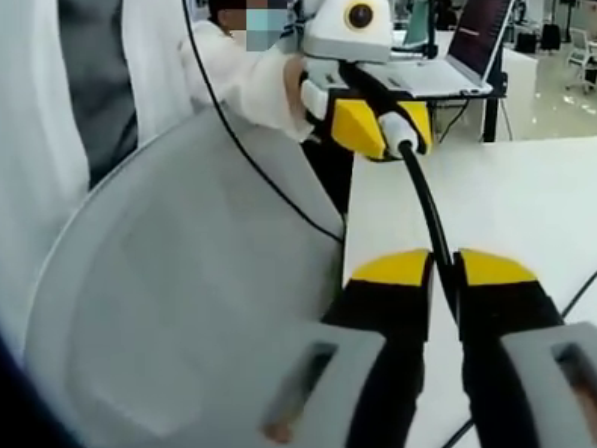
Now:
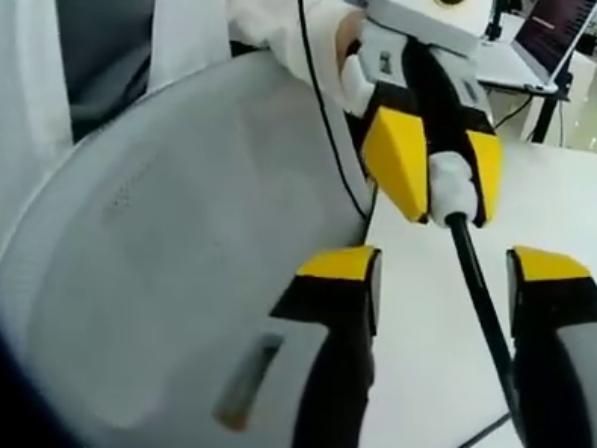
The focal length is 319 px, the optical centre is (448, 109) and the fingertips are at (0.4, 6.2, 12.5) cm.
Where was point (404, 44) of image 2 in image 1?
[337, 65]
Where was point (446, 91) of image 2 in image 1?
[376, 85]
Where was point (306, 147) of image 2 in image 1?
[270, 188]
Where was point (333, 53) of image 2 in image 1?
[283, 94]
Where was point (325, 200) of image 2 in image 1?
[300, 229]
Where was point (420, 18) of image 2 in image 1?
[343, 44]
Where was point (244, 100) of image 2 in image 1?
[216, 147]
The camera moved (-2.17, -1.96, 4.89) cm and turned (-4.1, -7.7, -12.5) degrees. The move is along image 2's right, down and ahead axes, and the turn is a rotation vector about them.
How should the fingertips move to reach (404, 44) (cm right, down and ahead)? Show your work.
Same point in image 1: (337, 65)
Lens distortion: too large to triangulate
Estimated depth ≈ 20.0 cm
Right of the camera = (x - centre x) * depth / focal length = (404 - 448) * 20.0 / 319 = -2.8 cm
Down from the camera = (y - centre y) * depth / focal length = (44 - 109) * 20.0 / 319 = -4.1 cm
From the fingertips = (right, down, depth) - fingertips = (-2.8, -4.1, 20.0) - (0.4, 6.2, 12.5) = (-3.2, -10.3, 7.5) cm
Between the fingers? no
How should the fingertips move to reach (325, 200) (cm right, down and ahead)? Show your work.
Same point in image 1: (300, 229)
Lens distortion: too large to triangulate
Estimated depth ≈ 33.3 cm
Right of the camera ≈ -14.0 cm
Down from the camera ≈ 10.4 cm
From the fingertips = (right, down, depth) - fingertips = (-14.0, 10.4, 33.3) - (0.4, 6.2, 12.5) = (-14.4, 4.2, 20.8) cm
Between the fingers? no
